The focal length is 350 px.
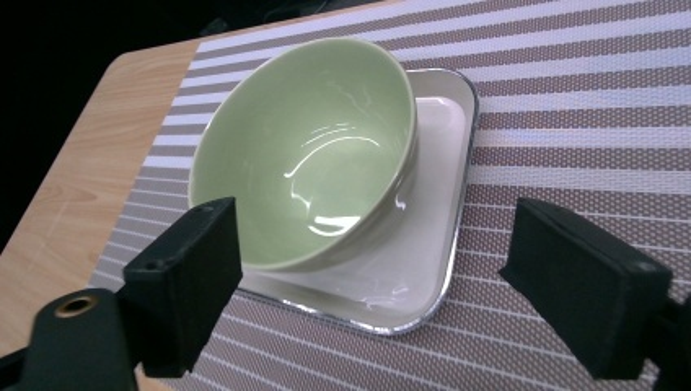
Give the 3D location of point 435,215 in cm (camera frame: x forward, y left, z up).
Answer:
(19.1, -5.0, -1.0)

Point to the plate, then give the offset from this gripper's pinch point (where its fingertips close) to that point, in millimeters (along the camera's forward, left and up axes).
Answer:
(432,245), offset (73, -37, -17)

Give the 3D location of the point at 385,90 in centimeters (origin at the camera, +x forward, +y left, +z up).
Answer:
(18.9, -2.2, 5.7)

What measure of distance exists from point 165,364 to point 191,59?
37.4 cm

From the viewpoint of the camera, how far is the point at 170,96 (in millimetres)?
361

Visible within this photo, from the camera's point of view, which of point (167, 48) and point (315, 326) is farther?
point (167, 48)

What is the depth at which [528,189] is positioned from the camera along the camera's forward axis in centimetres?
17.8

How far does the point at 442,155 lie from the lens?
0.203 meters

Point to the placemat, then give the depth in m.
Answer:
(571, 123), 0.182 m

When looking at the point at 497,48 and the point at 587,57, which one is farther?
the point at 497,48

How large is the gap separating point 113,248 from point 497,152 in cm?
31.1

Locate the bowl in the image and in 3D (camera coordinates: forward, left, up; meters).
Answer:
(315, 153), at (0.244, 0.020, 0.029)

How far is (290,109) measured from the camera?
0.220 metres

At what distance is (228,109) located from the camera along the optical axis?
205mm

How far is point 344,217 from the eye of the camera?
0.215 metres

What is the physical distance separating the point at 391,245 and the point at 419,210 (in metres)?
0.024

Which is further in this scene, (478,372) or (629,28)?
(629,28)

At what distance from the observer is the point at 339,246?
142 mm

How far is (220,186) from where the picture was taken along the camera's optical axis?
200 mm

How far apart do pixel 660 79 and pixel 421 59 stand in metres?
0.129
